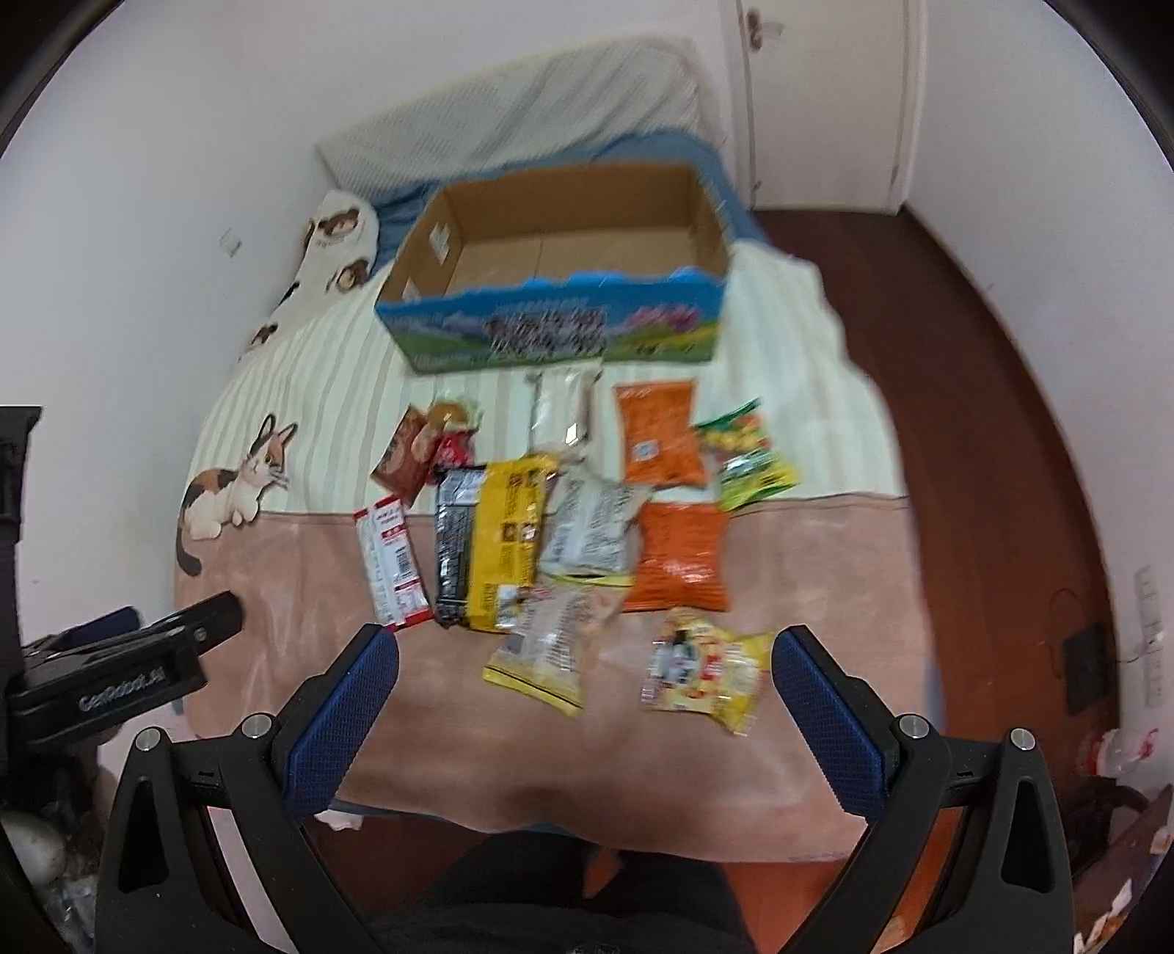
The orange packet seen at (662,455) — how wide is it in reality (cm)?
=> About 6.5cm, judging by the image.
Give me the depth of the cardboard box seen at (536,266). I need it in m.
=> I'd estimate 0.527m.
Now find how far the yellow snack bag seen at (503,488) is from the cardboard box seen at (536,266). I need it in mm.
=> Straight line: 313mm.
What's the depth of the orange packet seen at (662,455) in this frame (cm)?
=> Roughly 39.7cm from the viewpoint.
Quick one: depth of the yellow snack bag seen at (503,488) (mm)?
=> Its depth is about 401mm.
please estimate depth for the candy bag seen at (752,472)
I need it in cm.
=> About 37.1cm.
